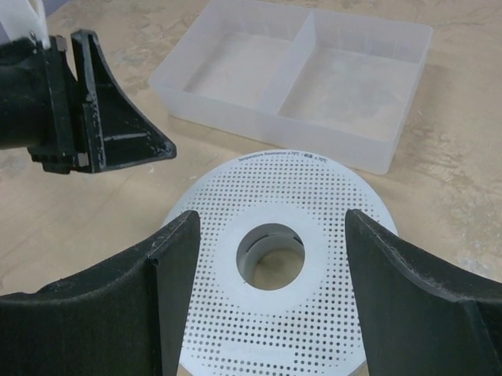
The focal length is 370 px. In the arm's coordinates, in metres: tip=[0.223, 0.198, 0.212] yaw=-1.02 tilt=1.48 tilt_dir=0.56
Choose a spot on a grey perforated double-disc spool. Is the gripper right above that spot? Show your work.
Grey perforated double-disc spool: at (272, 200)
Spot straight below the gripper: (306, 303)
Error right in the image ~ -0.023 m
Error up in the image ~ 0.086 m
Image right, in the arm's axes = (cos(yaw), sin(yaw)) = (cos(-1.02), sin(-1.02)) = (0.523, -0.852)
Image up, in the arm's axes = (-sin(yaw), cos(yaw)) = (0.852, 0.523)
Move = error right * image right + error up * image up = -0.023 * (0.523, -0.852) + 0.086 * (0.852, 0.523) = (0.061, 0.065) m
Target = tip + move = (0.223, 0.198) + (0.061, 0.065) = (0.284, 0.263) m
Length of the move = sqrt(0.061**2 + 0.065**2) = 0.089 m
Lined up (within 0.02 m)? 0.089 >= 0.02, so no
